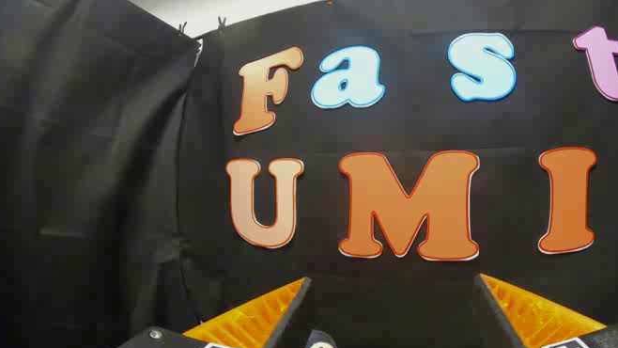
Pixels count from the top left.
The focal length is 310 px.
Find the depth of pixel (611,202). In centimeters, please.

approximately 47.0 cm

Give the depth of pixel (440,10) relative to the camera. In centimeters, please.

approximately 76.8 cm

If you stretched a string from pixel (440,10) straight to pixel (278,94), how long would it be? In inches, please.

approximately 24.3 in

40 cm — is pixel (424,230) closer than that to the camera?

no

